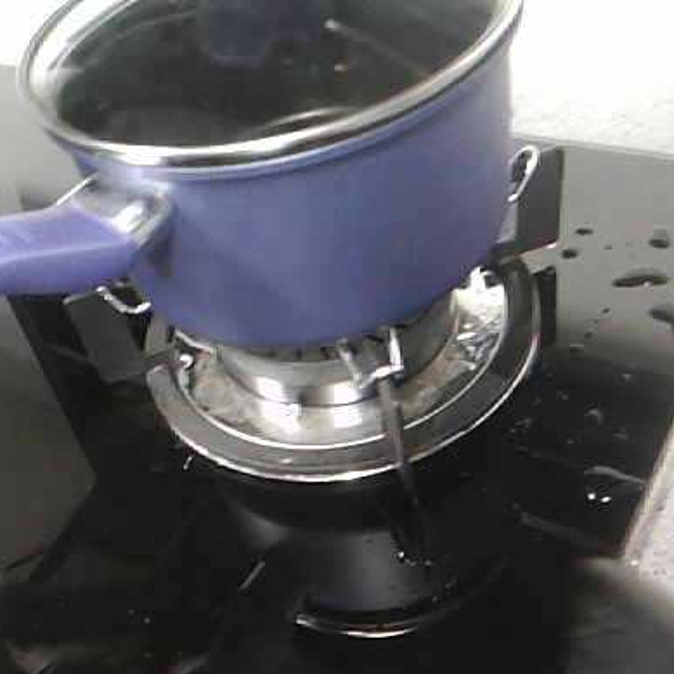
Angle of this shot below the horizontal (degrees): 45°
